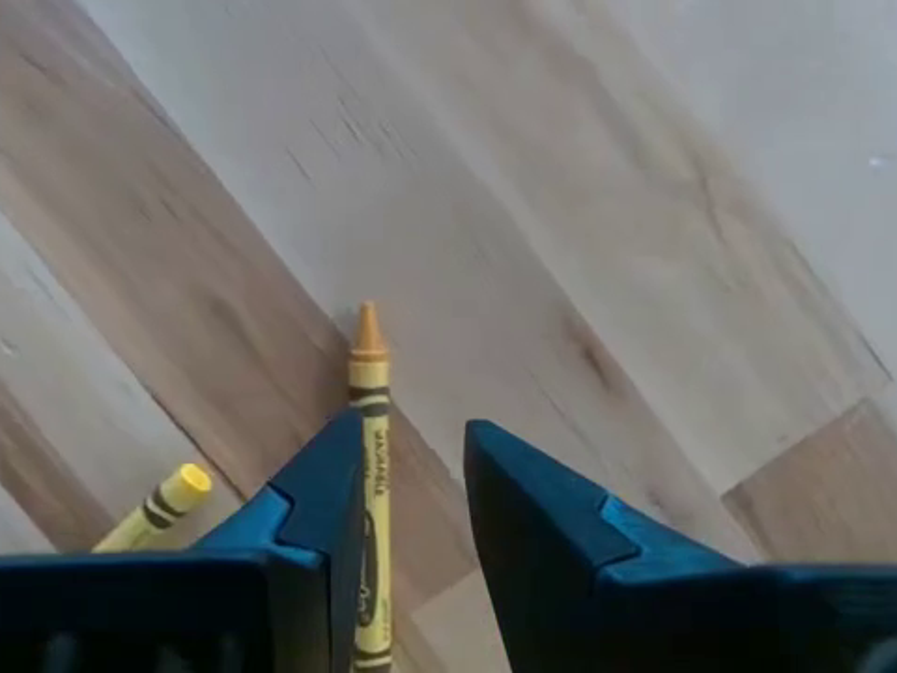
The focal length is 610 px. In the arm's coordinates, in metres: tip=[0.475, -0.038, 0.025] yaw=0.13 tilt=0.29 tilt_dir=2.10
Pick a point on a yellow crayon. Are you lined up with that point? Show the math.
Yellow crayon: at (370, 354)
Where the gripper would land: (433, 407)
Offset right in the picture ≈ -0.013 m
Offset up in the picture ≈ 0.013 m
Picture right, in the arm's axes = (cos(yaw), sin(yaw)) = (cos(0.13), sin(0.13)) = (0.992, 0.130)
Picture up, in the arm's axes = (-sin(yaw), cos(yaw)) = (-0.130, 0.992)
Move = offset right * picture right + offset up * picture up = -0.013 * (0.992, 0.130) + 0.013 * (-0.130, 0.992) = (-0.015, 0.011) m
New position = tip + move = (0.475, -0.038) + (-0.015, 0.011) = (0.460, -0.027) m
Length of the move = sqrt((-0.015)^2 + 0.011^2) = 0.019 m
Lined up (within 0.02 m)? 0.019 < 0.02, so yes
